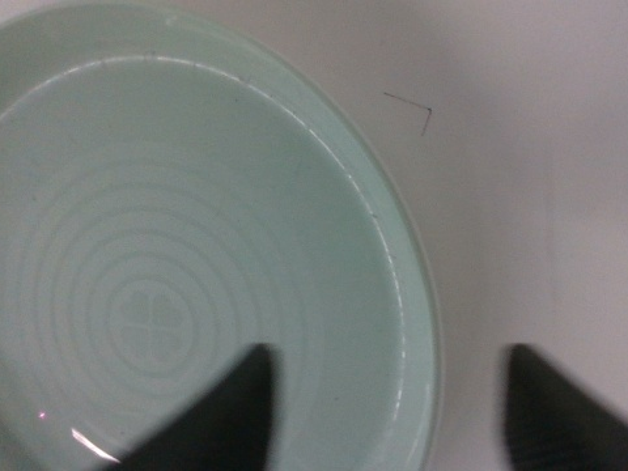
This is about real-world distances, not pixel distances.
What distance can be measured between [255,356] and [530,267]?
0.267 ft

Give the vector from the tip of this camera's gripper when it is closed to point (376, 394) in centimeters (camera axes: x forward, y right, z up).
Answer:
(4.8, 0.4, -1.2)

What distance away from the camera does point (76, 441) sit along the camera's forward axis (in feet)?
0.672

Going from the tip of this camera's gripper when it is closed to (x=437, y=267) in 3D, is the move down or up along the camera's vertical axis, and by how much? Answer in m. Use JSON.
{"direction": "up", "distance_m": 0.024}

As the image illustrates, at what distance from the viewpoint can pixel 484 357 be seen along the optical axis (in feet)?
0.528

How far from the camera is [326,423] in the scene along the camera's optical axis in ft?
0.570

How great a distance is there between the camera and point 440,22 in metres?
0.154

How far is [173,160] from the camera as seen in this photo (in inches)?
7.08

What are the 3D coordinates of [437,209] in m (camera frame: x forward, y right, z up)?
(0.160, 0.034, 0.007)

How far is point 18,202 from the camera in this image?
20.0cm

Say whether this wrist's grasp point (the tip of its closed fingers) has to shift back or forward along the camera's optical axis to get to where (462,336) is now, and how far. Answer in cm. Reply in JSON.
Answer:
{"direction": "forward", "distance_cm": 4.4}

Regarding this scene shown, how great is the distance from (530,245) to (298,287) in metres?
0.065

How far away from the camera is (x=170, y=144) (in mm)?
179

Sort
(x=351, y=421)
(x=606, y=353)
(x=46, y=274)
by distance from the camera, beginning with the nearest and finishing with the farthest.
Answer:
(x=606, y=353)
(x=351, y=421)
(x=46, y=274)

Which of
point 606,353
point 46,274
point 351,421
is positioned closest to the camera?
point 606,353

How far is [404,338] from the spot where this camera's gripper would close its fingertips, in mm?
46

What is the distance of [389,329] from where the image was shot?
0.533 feet

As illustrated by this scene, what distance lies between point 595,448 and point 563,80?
9.9cm

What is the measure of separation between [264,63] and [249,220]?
44 millimetres

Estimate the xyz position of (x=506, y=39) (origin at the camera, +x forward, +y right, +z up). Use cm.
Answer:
(14.9, 4.9, 5.0)

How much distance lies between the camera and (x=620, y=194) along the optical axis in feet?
0.476

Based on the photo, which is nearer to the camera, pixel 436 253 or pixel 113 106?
pixel 436 253

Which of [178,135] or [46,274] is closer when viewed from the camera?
[178,135]

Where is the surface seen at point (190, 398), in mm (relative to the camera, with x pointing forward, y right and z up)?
(189, -39, -51)
